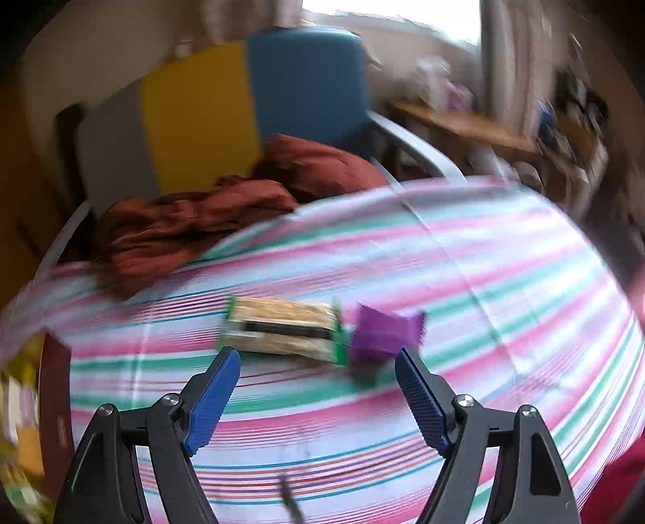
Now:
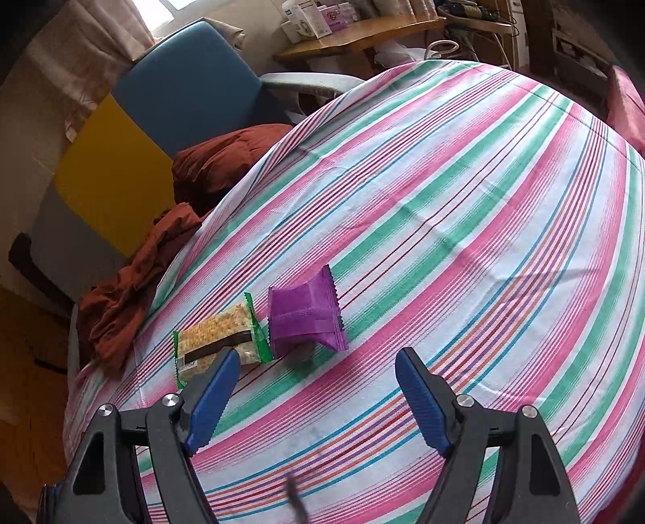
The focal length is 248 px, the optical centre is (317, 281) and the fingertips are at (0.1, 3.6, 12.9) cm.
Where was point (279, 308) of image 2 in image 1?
[373, 324]
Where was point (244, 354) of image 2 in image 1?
[320, 349]
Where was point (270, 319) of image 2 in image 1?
[357, 330]
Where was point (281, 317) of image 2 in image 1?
[372, 332]
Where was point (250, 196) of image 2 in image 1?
[350, 217]
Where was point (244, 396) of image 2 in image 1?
[294, 386]
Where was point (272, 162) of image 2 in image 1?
[379, 202]
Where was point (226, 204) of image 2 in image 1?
[329, 212]
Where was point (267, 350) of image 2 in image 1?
[342, 354]
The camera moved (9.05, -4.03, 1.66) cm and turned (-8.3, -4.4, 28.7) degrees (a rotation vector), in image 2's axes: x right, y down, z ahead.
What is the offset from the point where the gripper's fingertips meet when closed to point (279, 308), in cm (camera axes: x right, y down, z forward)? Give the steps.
In image 1: (373, 324)
Lens distortion: small
Without the rotation = (373, 324) rotated by (8.3, 4.4, -28.7) degrees = (398, 252)
Parallax in x = 398 - 279 = 119 px
Pixels from centre = 398 - 317 = 81 px
Depth = (focal length × move right - pixels from centre × move ahead) / parallax = (248 × 9.05 - 81 × 1.66) / 119 = (2244.4 - 134.46) / 119 = 2109.94 / 119 = 17.7 cm
Right of the camera = (x - centre x) × depth / focal length = (279 - 317) × 17.7 / 248 = -2.7 cm
Down from the camera = (y - centre y) × depth / focal length = (308 - 281) × 17.7 / 248 = 1.9 cm
From the fingertips = (right, down, depth) - fingertips = (-2.7, 1.9, 17.7) - (0.1, 3.6, 12.9) = (-2.8, -1.7, 4.8) cm
Between the fingers? no
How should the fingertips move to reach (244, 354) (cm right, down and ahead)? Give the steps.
In image 1: (320, 349)
Lens distortion: small
Without the rotation = (320, 349) rotated by (8.3, 4.4, -28.7) degrees = (361, 299)
Parallax in x = 361 - 244 = 117 px
Pixels from centre = 361 - 317 = 44 px
Depth = (focal length × move right - pixels from centre × move ahead) / parallax = (248 × 9.05 - 44 × 1.66) / 117 = (2244.4 - 73.04) / 117 = 2171.36 / 117 = 18.6 cm
Right of the camera ≈ -5.7 cm
Down from the camera ≈ 5.8 cm
From the fingertips = (right, down, depth) - fingertips = (-5.7, 5.8, 18.6) - (0.1, 3.6, 12.9) = (-5.8, 2.2, 5.7) cm
Between the fingers? no
